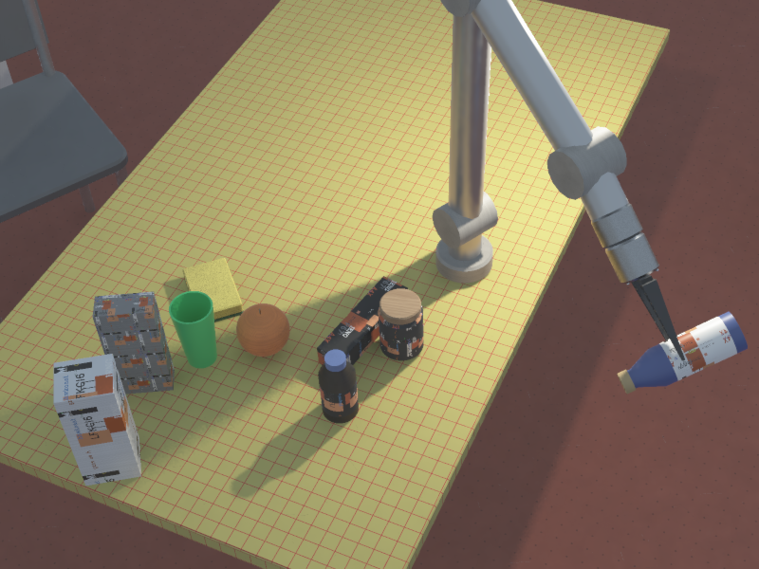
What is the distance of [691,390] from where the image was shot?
9.140 feet

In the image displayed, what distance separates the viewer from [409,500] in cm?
165.9

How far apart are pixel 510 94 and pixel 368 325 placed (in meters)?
0.65

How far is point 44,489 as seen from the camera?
2.67 m

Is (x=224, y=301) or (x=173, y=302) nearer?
(x=173, y=302)

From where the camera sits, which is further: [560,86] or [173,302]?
[173,302]

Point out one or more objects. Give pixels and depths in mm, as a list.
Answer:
- box (359, 324): 1828 mm

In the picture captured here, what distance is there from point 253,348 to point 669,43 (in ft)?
7.61

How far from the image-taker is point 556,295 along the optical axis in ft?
9.85

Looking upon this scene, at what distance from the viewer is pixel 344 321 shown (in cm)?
183.5

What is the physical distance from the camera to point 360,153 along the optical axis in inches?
84.74

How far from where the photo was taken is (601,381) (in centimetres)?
281.3

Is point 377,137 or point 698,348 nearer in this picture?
point 698,348

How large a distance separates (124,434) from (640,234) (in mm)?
735

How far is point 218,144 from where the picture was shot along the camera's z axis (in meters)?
2.18

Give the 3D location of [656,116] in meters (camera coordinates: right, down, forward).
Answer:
(0.792, -0.482, 3.451)

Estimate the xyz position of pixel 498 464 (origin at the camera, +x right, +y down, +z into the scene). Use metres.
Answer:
(0.264, 0.398, 2.668)

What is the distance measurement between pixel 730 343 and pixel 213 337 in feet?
2.43
